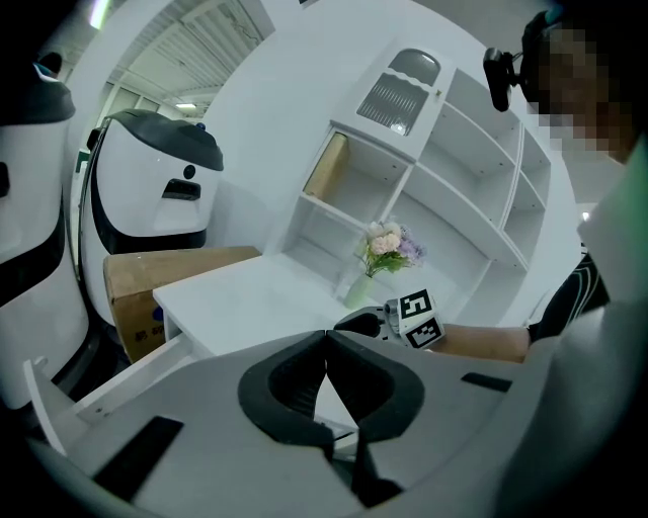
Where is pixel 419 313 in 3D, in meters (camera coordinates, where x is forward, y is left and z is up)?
(0.209, -0.148, -0.085)

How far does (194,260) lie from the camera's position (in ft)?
1.344

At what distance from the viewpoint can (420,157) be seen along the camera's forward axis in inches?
23.17

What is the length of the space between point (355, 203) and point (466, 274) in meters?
0.712

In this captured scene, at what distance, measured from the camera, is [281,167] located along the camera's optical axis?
0.710 m

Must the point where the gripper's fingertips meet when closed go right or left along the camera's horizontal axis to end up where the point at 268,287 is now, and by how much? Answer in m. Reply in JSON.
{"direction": "left", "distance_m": 0.151}

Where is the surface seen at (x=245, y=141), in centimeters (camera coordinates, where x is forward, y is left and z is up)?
(71.9, 47.1, 70.1)

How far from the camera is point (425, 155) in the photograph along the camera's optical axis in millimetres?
582

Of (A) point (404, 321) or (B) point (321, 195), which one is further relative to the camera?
(B) point (321, 195)

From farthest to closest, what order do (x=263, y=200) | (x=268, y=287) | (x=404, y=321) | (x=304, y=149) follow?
(x=263, y=200)
(x=304, y=149)
(x=268, y=287)
(x=404, y=321)

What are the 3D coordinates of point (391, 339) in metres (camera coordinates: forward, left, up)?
(0.237, -0.116, -0.142)

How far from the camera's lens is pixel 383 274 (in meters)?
0.726

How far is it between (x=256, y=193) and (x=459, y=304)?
1292 millimetres

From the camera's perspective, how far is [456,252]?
0.647 meters

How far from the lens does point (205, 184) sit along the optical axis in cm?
51.1

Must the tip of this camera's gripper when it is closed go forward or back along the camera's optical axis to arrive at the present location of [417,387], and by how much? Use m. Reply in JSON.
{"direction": "back", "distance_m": 0.069}

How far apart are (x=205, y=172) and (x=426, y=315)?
32.37 inches

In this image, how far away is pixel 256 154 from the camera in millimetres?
721

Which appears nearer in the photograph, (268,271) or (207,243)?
(268,271)

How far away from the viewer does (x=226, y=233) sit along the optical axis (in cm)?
83.0

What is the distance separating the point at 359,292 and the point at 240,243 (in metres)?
0.721

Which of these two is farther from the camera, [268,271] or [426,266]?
[426,266]

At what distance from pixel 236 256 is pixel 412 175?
2.471ft

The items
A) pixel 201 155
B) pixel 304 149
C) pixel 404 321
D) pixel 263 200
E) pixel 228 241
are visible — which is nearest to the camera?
pixel 404 321

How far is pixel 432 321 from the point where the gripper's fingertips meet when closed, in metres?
0.181

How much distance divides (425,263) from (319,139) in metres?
0.719

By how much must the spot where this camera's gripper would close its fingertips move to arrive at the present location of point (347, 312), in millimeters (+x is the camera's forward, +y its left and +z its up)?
(365, -67, -120)
